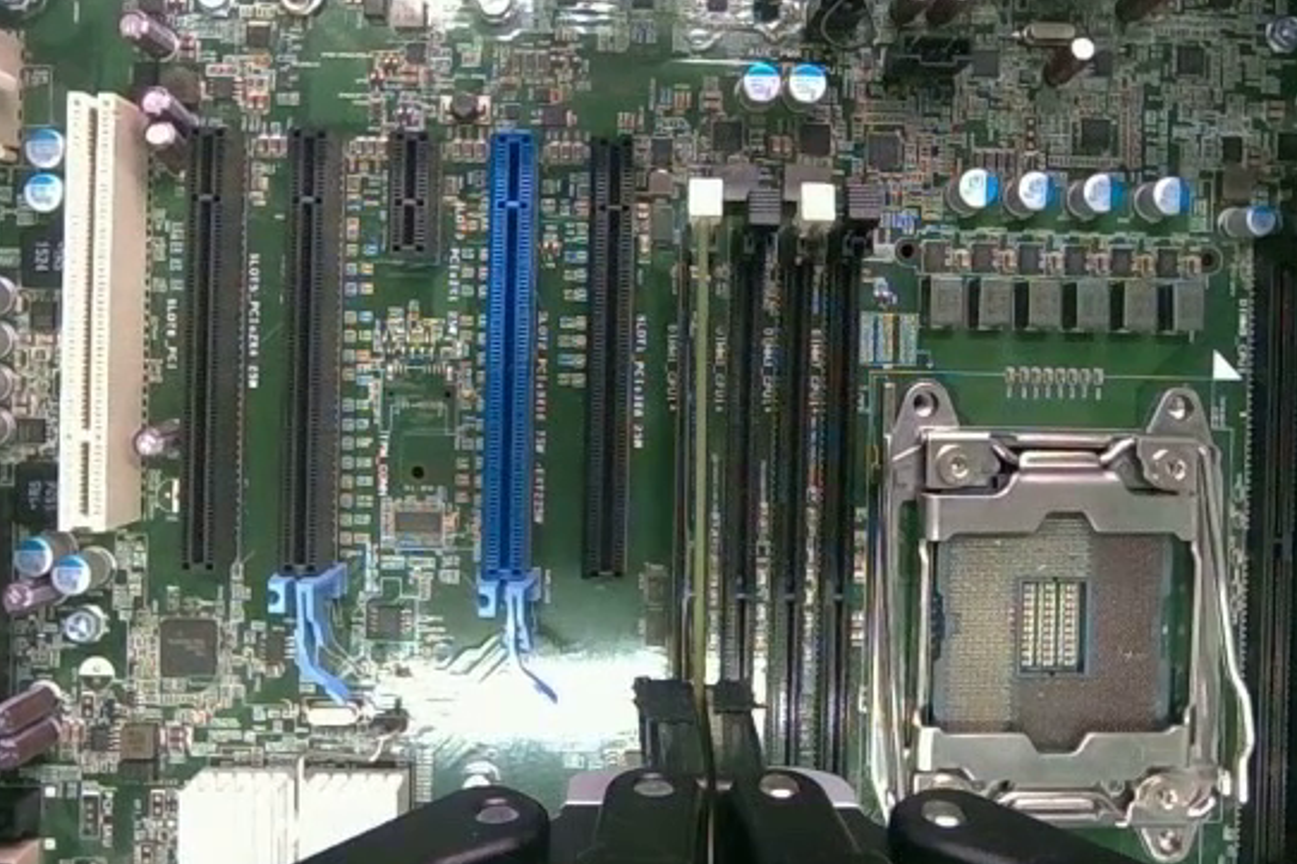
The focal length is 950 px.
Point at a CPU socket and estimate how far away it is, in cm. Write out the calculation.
Location: (1049, 582)
Edges: (870, 617), (1234, 627)
Size in the image = √((1234 − 870)² + (627 − 617)²) = 364 px
True size ≈ 8.0 cm
Depth = focal length × true size / size in the image = 950 × 8.0 / 364 = 20.9 cm
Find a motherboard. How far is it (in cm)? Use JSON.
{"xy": [518, 331], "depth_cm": 19.9}
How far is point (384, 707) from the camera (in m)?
0.202
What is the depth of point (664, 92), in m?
0.204
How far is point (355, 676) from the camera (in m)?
0.202
